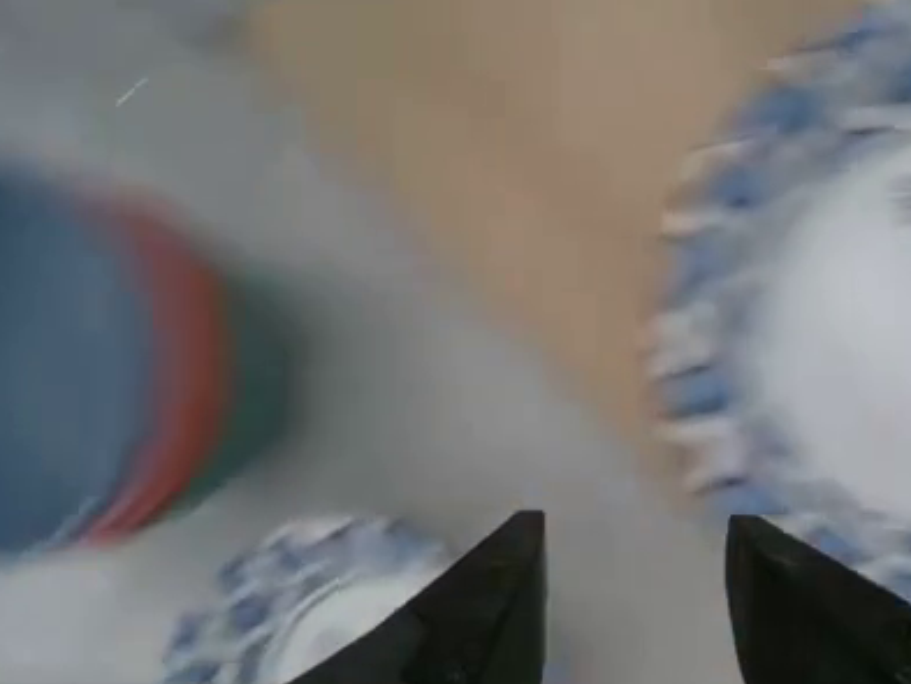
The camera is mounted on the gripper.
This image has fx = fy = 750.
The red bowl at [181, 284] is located 0.246 metres from the end effector's fingertips.
